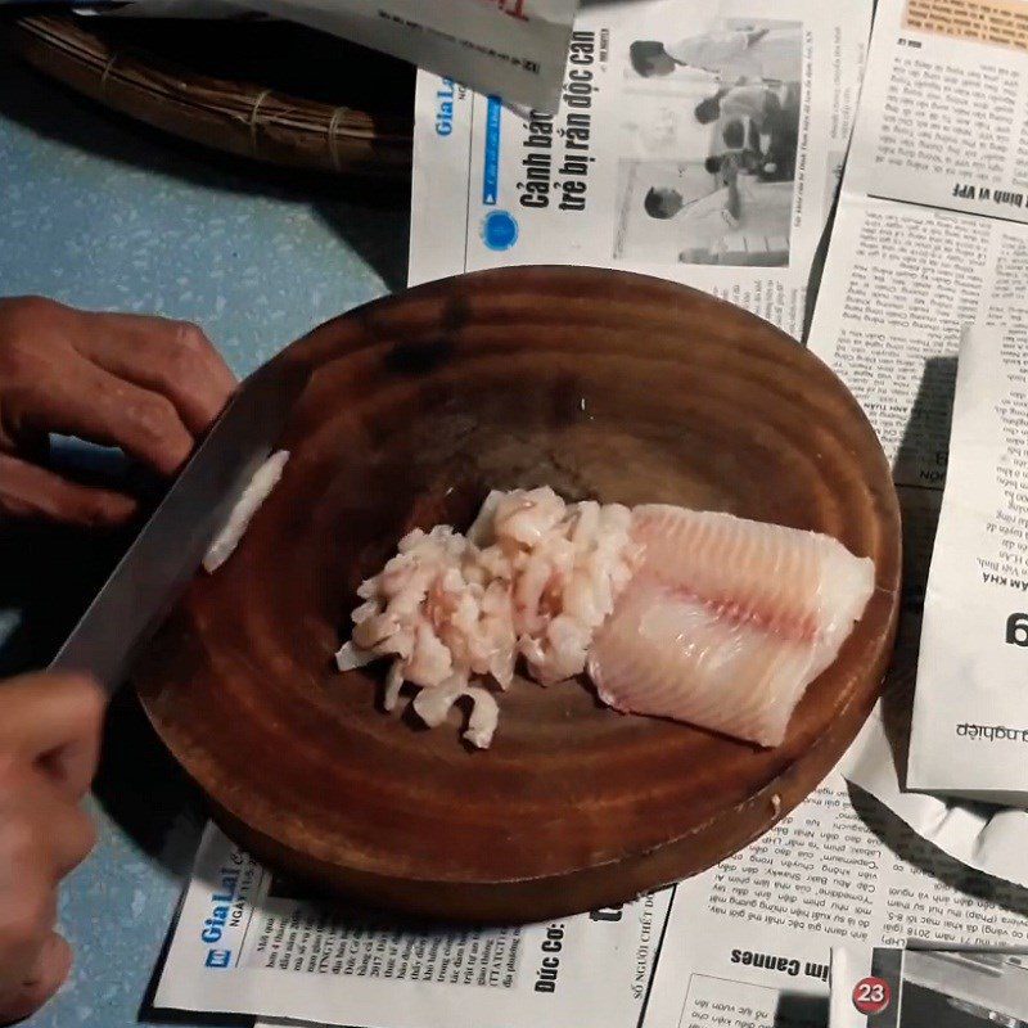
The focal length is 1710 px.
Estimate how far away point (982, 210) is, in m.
0.762
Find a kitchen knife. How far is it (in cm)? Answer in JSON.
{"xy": [181, 527], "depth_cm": 62.2}
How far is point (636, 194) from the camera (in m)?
0.774
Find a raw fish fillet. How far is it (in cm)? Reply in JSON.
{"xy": [726, 621], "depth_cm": 64.1}
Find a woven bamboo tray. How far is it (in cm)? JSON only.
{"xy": [238, 88], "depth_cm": 75.9}
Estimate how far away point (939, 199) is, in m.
0.766
